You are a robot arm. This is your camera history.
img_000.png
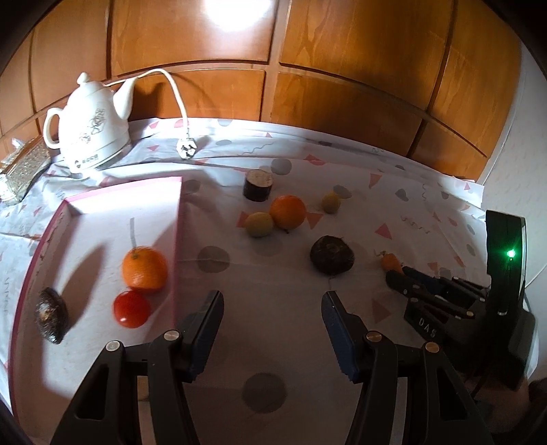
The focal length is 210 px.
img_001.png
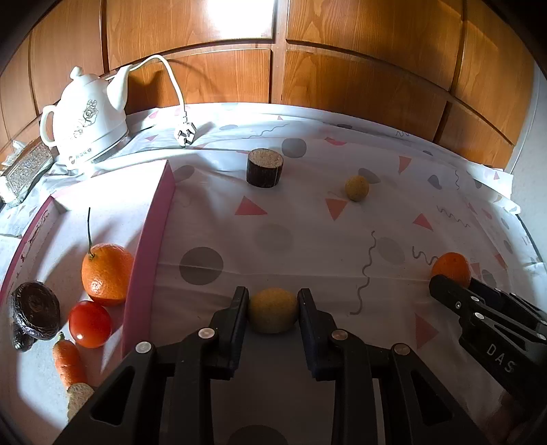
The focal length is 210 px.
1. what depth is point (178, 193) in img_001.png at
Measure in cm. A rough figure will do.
18
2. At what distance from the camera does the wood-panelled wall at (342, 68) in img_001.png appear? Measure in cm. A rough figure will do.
27
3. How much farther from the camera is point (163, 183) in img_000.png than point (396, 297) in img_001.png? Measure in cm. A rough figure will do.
8
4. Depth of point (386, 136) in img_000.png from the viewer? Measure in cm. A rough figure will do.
41
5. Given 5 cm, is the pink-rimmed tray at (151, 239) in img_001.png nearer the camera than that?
No.
